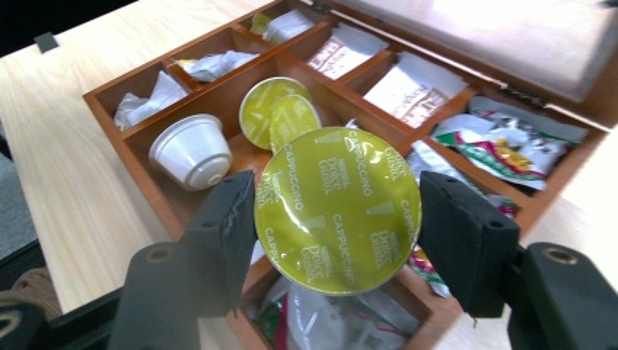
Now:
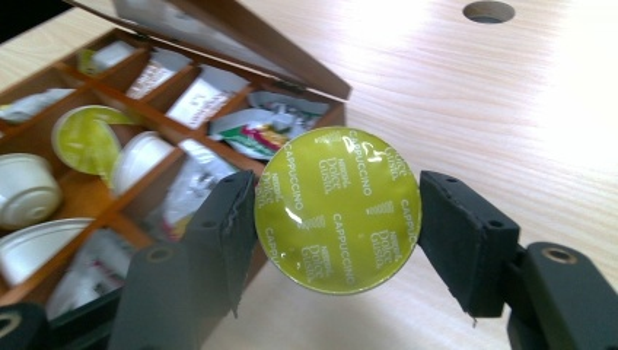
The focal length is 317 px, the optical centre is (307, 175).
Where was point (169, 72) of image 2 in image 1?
[357, 53]
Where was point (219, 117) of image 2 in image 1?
[442, 119]
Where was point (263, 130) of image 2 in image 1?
[497, 145]
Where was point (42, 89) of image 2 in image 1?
[215, 49]
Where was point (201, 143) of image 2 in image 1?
[431, 146]
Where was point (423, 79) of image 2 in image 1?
out of view
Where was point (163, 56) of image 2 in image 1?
[348, 34]
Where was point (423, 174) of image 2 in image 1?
on the gripper
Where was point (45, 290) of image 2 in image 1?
[269, 279]
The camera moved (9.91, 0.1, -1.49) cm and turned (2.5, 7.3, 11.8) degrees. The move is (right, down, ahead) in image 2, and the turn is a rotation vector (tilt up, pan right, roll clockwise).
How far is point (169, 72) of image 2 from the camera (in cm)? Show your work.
In image 1: (357, 53)
Lens distortion: small
Without the rotation = (357, 53) rotated by (-2.5, -7.3, -11.8) degrees = (292, 66)
Shift in x = 292 - 169 = 123 px
Pixels from centre = 292 - 307 = -15 px
Depth = (focal length · move right - pixels from centre · move ahead) / shift = (317 · 9.91 - (-15) · (-1.49)) / 123 = (3141.47 - 22.35) / 123 = 3119.12 / 123 = 25.4 cm
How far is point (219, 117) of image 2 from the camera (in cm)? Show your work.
In image 1: (442, 119)
Lens distortion: small
Without the rotation = (442, 119) rotated by (-2.5, -7.3, -11.8) degrees = (384, 114)
Shift in x = 384 - 219 = 165 px
Pixels from centre = 384 - 307 = 77 px
Depth = (focal length · move right - pixels from centre · move ahead) / shift = (317 · 9.91 - 77 · (-1.49)) / 165 = (3141.47 - (-114.73)) / 165 = 3256.2 / 165 = 19.7 cm
